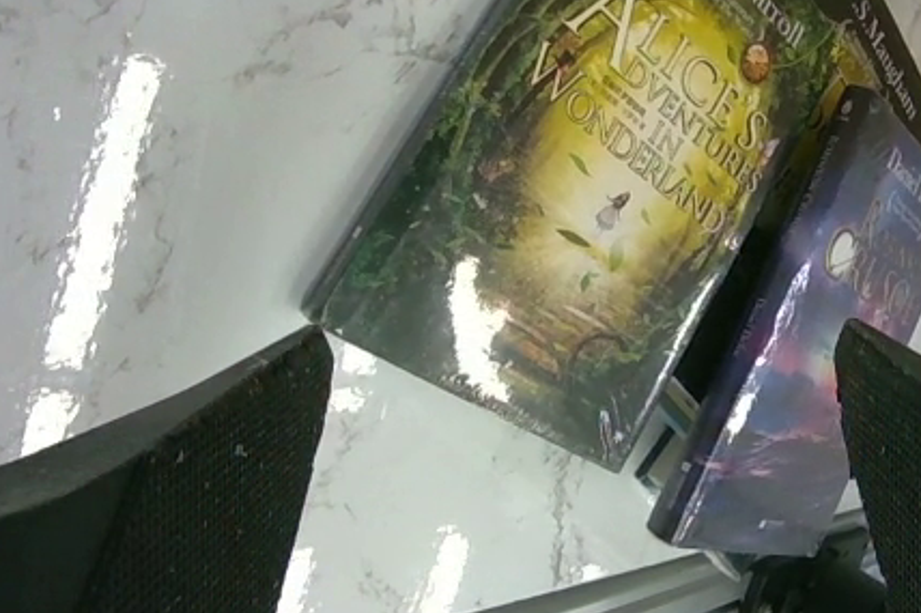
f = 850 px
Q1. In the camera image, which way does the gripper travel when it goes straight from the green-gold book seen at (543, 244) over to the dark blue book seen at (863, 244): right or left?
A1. Right

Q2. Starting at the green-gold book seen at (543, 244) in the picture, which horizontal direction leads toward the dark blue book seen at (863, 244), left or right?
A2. Right

